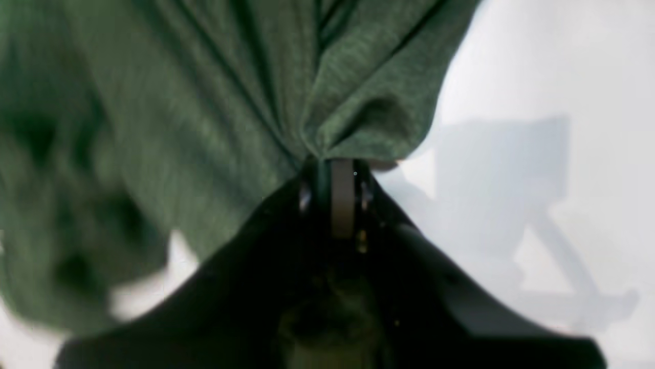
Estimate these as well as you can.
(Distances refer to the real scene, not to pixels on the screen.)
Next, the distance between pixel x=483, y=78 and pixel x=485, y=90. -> 4 mm
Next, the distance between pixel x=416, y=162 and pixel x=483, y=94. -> 33 mm
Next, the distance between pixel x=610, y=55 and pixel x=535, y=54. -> 21 mm
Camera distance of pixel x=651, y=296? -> 102 mm
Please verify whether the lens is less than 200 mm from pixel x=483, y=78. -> Yes
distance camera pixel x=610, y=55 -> 85 mm
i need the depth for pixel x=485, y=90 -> 97 mm
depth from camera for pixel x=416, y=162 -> 109 mm
